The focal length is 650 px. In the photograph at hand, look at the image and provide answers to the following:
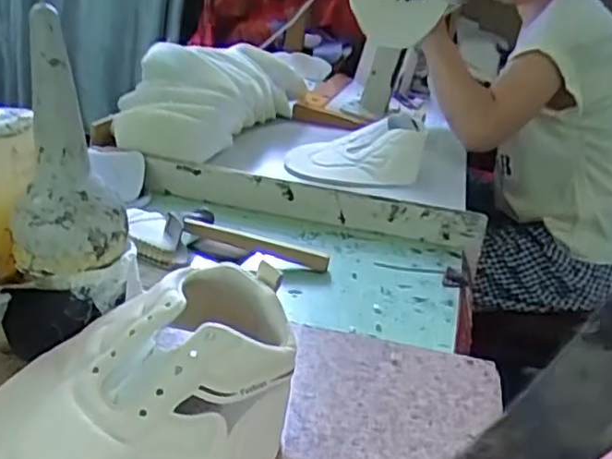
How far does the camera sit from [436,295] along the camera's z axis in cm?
70.1

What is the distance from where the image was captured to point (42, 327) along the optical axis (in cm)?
47.9

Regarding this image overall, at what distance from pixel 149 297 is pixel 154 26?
5.631ft

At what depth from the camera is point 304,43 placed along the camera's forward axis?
164.1cm

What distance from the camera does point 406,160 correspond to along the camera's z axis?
37.69 inches

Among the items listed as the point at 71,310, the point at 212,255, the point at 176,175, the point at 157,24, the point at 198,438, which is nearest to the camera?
the point at 198,438

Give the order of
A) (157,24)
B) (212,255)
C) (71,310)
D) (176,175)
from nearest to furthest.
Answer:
(71,310), (212,255), (176,175), (157,24)

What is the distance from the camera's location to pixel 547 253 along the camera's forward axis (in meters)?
1.221

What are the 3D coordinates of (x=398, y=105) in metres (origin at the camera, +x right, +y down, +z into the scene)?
(0.191, -0.257, 1.370)

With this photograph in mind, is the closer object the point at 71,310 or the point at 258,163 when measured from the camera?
the point at 71,310

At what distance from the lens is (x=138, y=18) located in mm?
1977

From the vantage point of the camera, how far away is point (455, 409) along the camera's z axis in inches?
19.47

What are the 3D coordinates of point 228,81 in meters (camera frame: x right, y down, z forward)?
(-0.110, -0.210, 0.923)

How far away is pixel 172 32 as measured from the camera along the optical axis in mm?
2006

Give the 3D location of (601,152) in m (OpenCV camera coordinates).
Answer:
(0.518, -0.135, 1.179)

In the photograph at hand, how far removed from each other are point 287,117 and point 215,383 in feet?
2.706

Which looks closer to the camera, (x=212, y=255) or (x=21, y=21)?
(x=212, y=255)

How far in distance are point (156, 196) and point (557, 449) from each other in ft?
2.485

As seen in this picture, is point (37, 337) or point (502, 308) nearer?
point (37, 337)

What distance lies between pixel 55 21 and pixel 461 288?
487 mm

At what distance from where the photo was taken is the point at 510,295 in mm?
1212

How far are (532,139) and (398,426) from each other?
0.802 m

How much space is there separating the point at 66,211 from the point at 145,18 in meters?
1.675
